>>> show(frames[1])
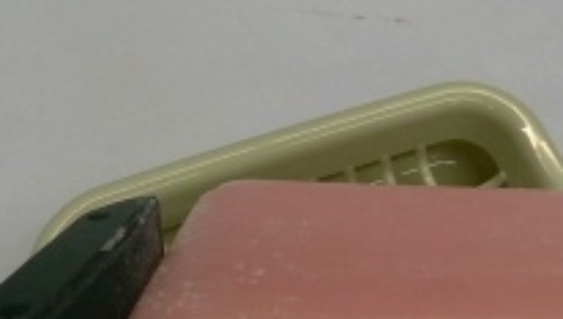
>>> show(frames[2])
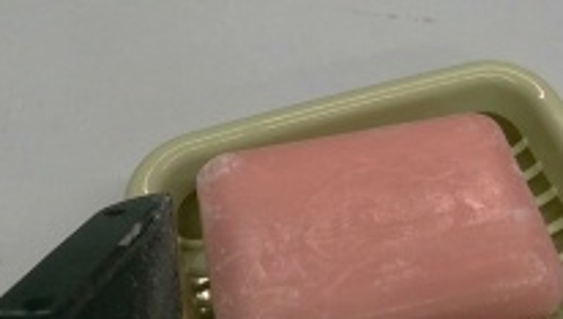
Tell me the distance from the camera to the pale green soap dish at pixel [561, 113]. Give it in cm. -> 15.8
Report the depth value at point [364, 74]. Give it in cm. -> 21.1
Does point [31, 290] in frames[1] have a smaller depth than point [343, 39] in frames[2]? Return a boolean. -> true
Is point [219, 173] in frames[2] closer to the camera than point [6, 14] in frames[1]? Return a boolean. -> true
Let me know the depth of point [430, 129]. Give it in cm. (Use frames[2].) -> 14.1
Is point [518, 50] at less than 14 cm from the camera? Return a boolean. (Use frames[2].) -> false
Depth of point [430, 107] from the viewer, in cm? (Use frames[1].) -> 14.3
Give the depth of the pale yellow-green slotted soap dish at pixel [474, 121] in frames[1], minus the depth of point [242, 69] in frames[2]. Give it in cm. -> -7.0
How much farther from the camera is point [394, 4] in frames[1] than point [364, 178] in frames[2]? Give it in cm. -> 6.8
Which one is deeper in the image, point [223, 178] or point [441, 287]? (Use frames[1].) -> point [223, 178]
